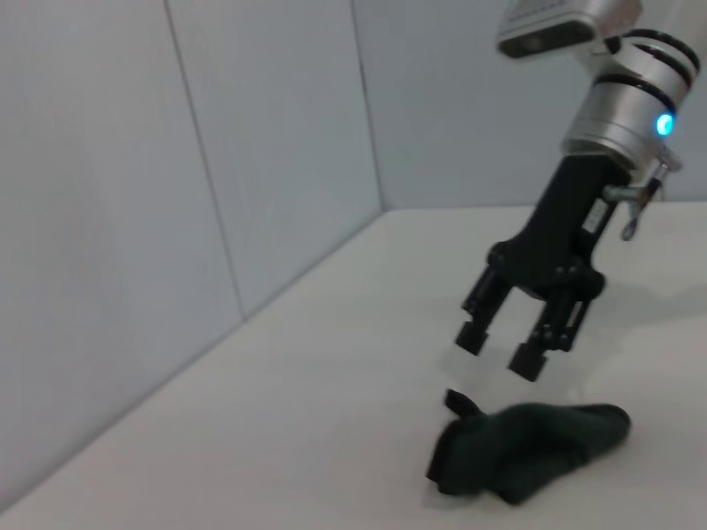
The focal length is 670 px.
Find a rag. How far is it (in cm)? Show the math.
Position in the image: (530, 447)
Edges: (524, 501), (532, 403)
Size in pixels = sqrt((532 - 524)**2 + (501 - 403)**2) = 98 px
Physical size ~ 5.9 cm
Distance = focal length * physical size / size in pixels = 670 * 5.9 / 98 = 40.3 cm
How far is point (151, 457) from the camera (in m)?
0.52
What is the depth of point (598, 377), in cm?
52.9
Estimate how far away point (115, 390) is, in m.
0.58
